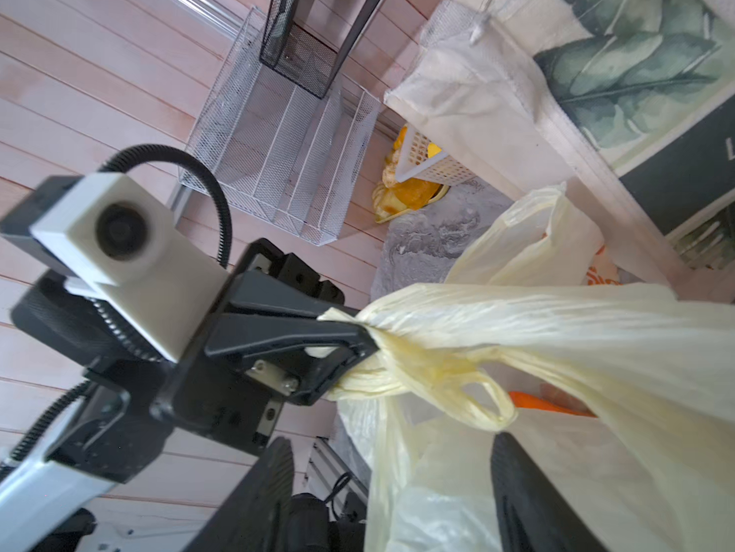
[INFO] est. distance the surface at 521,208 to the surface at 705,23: 10 cm
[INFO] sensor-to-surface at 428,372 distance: 13 cm
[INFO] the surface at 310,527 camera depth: 42 cm
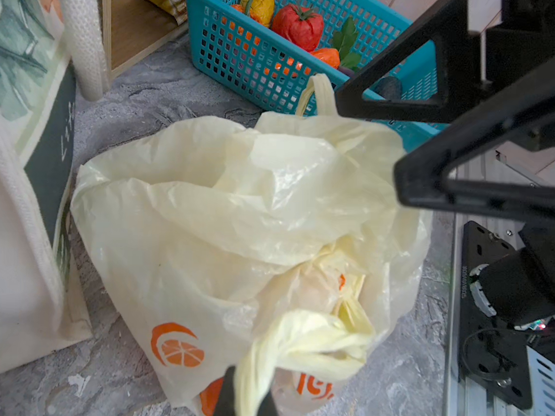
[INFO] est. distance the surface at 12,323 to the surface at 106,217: 9 cm
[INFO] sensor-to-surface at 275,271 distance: 14 cm
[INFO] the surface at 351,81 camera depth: 19 cm
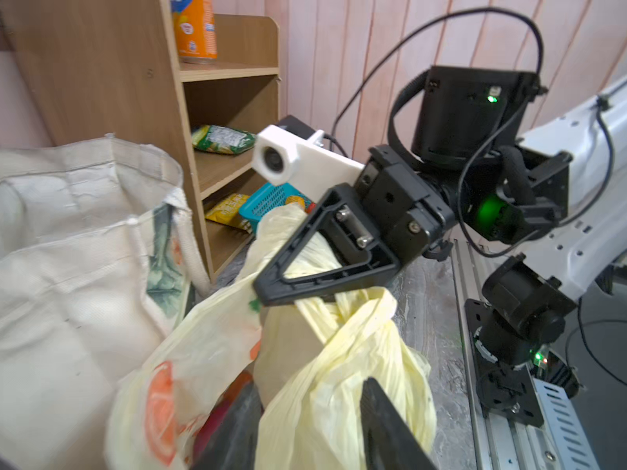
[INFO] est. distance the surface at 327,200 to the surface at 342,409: 11 cm
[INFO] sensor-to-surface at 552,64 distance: 49 cm
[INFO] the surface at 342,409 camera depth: 12 cm
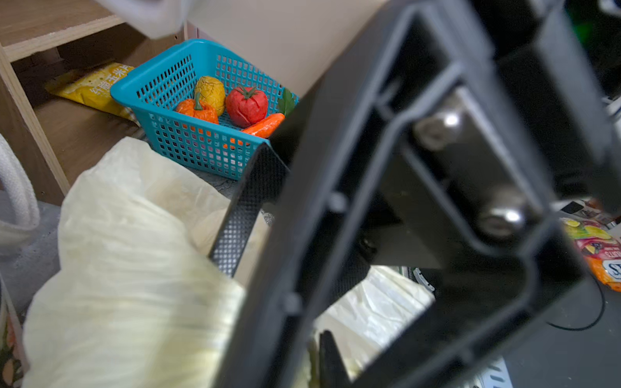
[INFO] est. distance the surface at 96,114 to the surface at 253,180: 46 cm
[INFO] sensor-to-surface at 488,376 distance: 31 cm
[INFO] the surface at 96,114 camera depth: 41 cm
